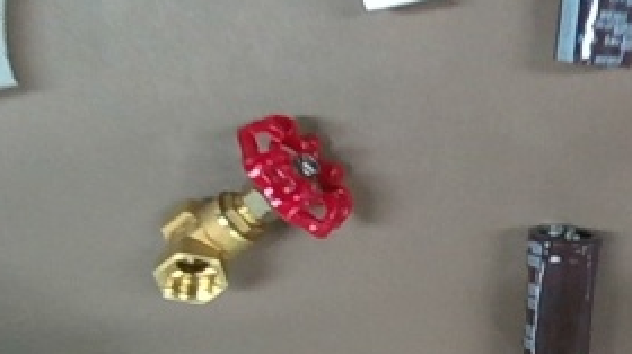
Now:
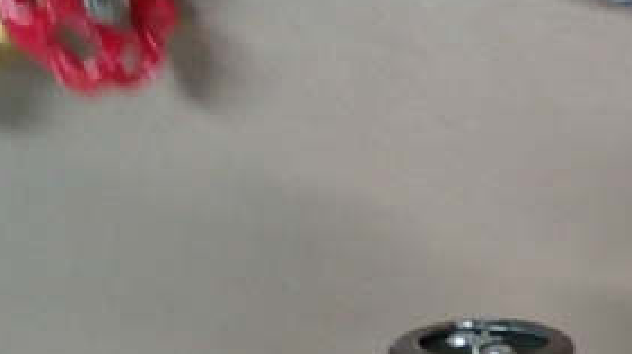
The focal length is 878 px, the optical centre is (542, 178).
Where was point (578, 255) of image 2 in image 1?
out of view
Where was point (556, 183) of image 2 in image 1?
[610, 186]
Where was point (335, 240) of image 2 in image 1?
[487, 274]
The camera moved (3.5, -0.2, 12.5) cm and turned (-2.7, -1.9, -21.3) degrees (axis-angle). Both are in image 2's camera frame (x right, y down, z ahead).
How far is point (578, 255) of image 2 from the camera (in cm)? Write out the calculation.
Match in image 1: out of view, so can't triangulate
Estimated depth ≈ 23.1 cm
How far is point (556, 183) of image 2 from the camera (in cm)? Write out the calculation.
Match in image 1: (610, 186)
Lens distortion: small
With the camera's turn undone = (610, 186) rotated by (2.7, 1.9, 21.3) degrees = (639, 175)
Shift in x = 639 - 556 = 83 px
Pixels from centre = 639 - 542 = 97 px
Depth = (focal length × move right - pixels from centre × move ahead) / shift = (878 × 3.5 - 97 × 12.5) / 83 = (3073 - 1212.5) / 83 = 1860.5 / 83 = 22.4 cm
